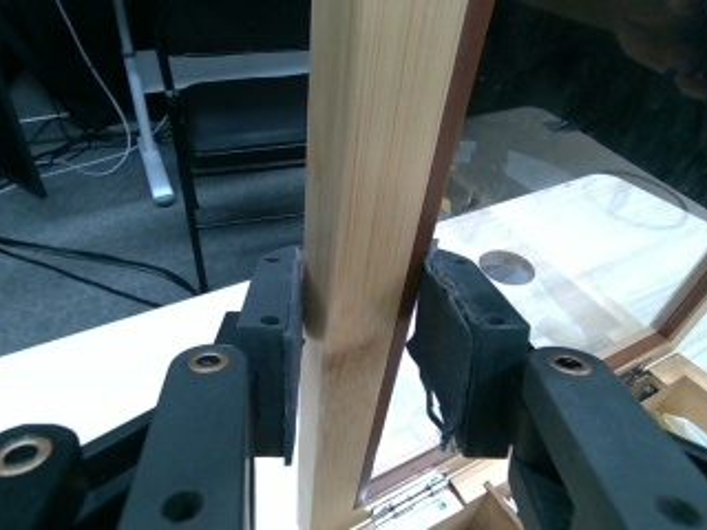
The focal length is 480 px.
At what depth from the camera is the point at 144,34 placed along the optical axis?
5.216ft

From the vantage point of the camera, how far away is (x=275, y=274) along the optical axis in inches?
3.74

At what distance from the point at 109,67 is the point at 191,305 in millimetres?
1804

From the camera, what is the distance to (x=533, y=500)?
0.07 m

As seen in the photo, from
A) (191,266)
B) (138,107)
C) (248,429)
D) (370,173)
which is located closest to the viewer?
(248,429)

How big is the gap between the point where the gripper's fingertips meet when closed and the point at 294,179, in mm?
1715

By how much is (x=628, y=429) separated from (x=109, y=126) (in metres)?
2.24

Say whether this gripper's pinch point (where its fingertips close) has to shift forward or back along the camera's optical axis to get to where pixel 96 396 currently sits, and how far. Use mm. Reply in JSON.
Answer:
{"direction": "forward", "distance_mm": 197}

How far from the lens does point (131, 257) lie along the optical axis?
1.38 metres

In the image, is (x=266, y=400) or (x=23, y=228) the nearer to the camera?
(x=266, y=400)

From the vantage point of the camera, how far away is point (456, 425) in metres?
0.08

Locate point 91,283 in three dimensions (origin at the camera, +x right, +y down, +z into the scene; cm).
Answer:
(-72.7, 5.2, 128.3)

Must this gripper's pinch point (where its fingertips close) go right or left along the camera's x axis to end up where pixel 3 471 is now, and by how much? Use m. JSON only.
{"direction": "left", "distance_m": 0.040}

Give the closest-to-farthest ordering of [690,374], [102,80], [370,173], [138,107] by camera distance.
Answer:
[370,173]
[690,374]
[138,107]
[102,80]

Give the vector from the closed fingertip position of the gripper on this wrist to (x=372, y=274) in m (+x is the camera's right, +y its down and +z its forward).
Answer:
(0.001, -0.006, -0.022)

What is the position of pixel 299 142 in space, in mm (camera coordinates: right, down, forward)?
(-128, -288, 1122)

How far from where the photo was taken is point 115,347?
343 millimetres

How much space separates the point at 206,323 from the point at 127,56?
1536 millimetres

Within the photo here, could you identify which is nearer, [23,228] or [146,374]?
[146,374]

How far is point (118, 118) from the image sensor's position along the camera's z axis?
1931 mm

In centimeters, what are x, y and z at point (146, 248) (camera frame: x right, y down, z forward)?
(-63.0, -5.1, 142.3)

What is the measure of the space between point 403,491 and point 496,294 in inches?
5.74

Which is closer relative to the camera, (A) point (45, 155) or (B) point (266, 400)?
(B) point (266, 400)

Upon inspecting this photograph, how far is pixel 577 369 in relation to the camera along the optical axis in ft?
0.23

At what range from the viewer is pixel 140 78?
5.457 feet

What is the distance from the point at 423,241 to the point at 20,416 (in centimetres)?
32.2

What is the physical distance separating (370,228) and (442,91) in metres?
0.03
